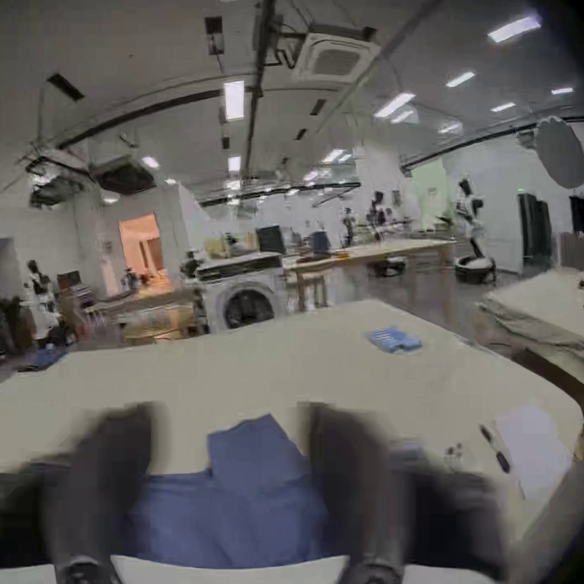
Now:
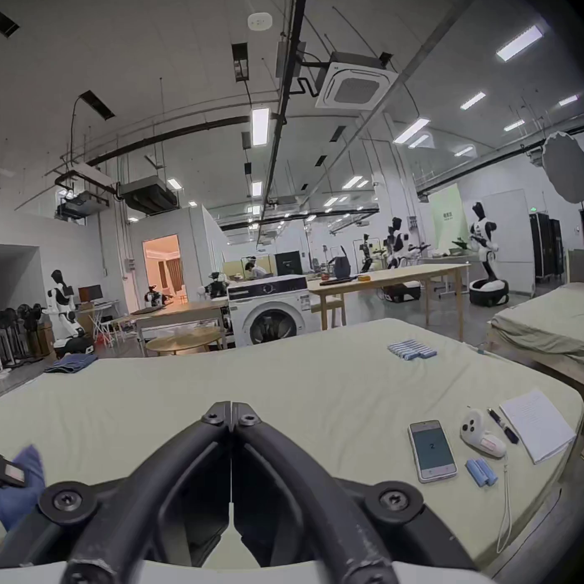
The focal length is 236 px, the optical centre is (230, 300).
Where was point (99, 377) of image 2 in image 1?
[66, 376]
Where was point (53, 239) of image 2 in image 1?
[28, 228]
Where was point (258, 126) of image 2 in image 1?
[233, 99]
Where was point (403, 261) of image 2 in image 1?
[386, 235]
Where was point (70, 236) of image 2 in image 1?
[46, 223]
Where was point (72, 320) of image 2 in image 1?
[51, 309]
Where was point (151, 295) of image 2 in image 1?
[128, 278]
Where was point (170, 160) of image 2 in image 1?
[143, 138]
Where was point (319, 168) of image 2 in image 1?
[299, 142]
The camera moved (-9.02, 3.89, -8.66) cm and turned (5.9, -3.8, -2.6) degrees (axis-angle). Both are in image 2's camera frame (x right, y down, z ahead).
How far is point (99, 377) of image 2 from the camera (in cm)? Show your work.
Match in image 1: (66, 376)
Lens distortion: too large to triangulate
Depth ≈ 97.7 cm
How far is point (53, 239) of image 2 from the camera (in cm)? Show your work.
Match in image 1: (28, 228)
Lens distortion: too large to triangulate
Depth ≈ 445.2 cm
